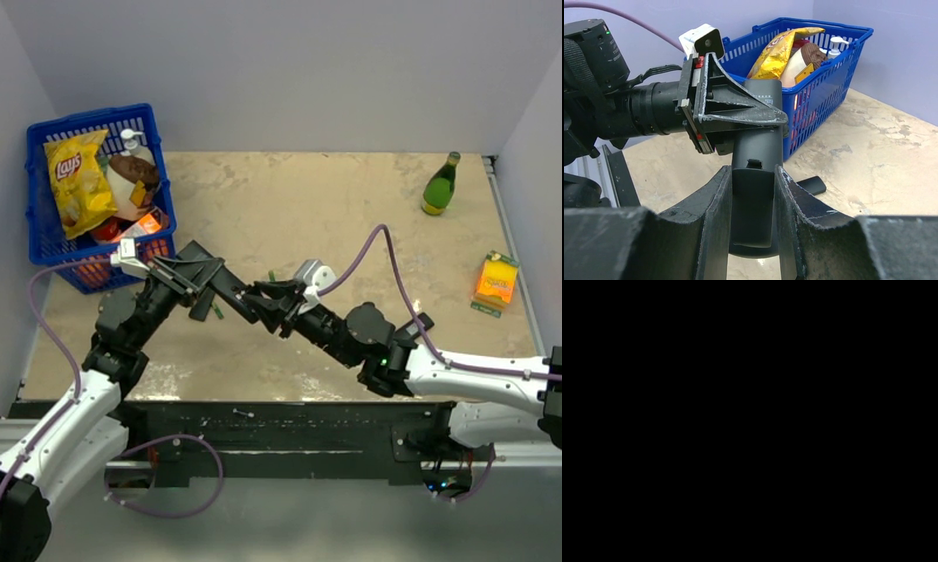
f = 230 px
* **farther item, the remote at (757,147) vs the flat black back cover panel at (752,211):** the remote
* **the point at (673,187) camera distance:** 19.4 inches
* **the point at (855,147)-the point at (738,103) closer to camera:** the point at (738,103)
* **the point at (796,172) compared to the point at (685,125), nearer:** the point at (685,125)
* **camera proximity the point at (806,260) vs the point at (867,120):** the point at (806,260)
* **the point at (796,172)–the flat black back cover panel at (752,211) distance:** 14.4 inches
